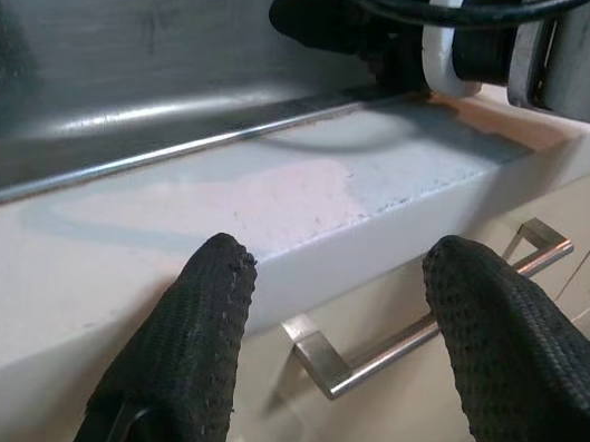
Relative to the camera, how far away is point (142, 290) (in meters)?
0.12

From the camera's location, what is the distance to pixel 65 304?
4.54 inches

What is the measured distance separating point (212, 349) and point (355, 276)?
108 millimetres

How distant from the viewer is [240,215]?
5.80 inches

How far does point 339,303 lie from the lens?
0.637 ft

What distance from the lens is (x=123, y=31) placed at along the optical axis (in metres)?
0.49

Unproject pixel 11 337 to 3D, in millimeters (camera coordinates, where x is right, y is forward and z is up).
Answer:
(-69, 107, -28)

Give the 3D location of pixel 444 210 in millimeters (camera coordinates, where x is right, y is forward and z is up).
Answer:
(61, 181, 4)

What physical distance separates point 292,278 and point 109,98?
45.1 cm

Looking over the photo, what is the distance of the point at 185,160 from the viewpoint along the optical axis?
16.6 centimetres

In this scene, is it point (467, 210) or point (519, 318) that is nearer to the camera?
point (519, 318)

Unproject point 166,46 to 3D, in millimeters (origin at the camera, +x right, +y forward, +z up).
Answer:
(-149, 521, 203)

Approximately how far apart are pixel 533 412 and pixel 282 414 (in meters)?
0.21

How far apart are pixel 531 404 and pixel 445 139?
15.7 centimetres

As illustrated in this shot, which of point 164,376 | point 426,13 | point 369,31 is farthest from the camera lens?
point 369,31

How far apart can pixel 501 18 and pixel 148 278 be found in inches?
5.05

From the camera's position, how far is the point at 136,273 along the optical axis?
12.5 centimetres

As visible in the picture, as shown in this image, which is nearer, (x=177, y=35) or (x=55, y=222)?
(x=55, y=222)

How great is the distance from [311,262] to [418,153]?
76 mm

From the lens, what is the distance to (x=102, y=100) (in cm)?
50.7

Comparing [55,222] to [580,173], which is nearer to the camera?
[55,222]

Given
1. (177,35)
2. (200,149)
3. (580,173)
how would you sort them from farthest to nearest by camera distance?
(177,35)
(580,173)
(200,149)

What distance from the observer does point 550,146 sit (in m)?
0.21
